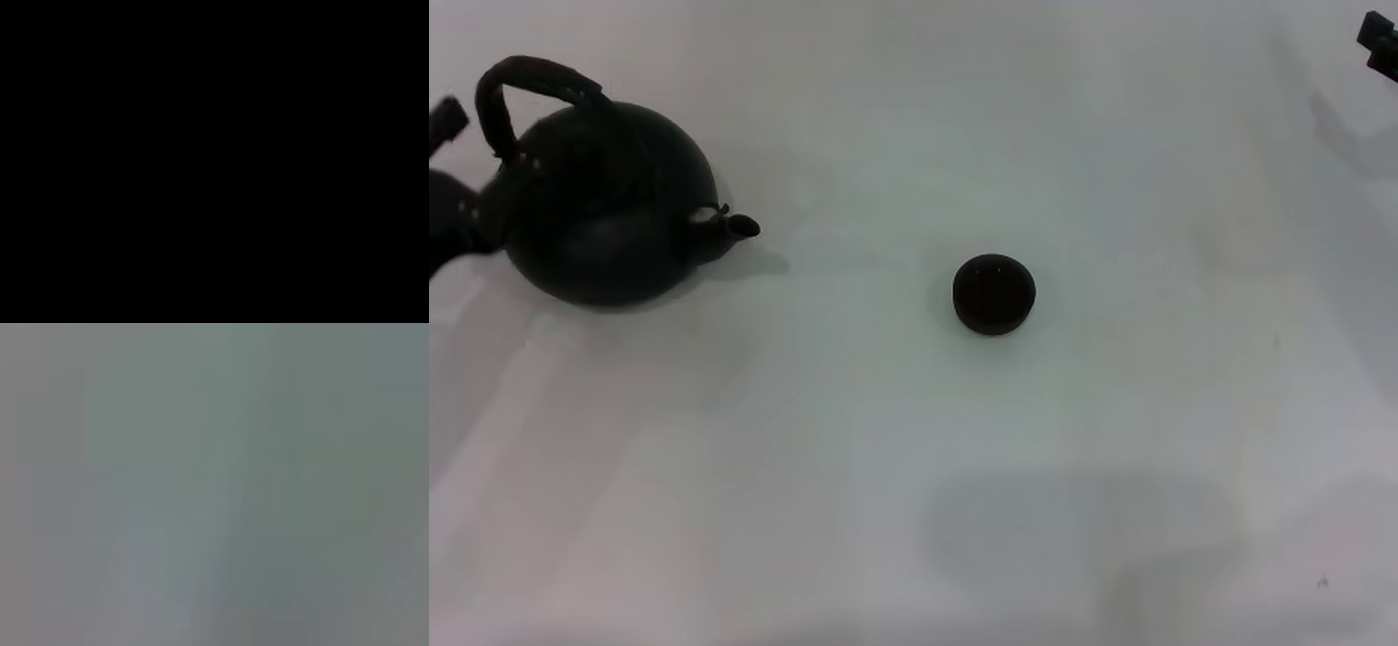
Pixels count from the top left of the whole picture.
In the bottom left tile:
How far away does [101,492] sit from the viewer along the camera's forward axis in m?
0.422

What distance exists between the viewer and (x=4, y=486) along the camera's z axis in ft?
1.321

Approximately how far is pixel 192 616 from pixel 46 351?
0.640ft

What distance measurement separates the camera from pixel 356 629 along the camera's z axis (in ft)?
1.672

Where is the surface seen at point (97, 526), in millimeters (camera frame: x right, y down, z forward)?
(-72, 26, 426)

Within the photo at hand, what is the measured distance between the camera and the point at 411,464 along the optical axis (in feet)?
1.645

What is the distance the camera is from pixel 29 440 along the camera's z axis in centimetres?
40.1

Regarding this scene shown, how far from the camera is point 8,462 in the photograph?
15.74 inches

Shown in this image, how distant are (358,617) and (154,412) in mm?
219

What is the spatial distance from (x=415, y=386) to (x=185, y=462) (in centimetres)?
18.1

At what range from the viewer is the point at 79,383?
0.404 metres

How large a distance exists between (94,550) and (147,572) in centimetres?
3.8

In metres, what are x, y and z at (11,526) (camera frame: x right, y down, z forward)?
(-0.120, 0.024, 0.409)

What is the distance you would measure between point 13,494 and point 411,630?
0.313m

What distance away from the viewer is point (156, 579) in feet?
1.464

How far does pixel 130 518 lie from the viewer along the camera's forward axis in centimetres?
43.2

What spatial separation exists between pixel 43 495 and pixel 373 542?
23.9 centimetres

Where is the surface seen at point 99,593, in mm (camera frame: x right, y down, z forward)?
(-72, 68, 435)
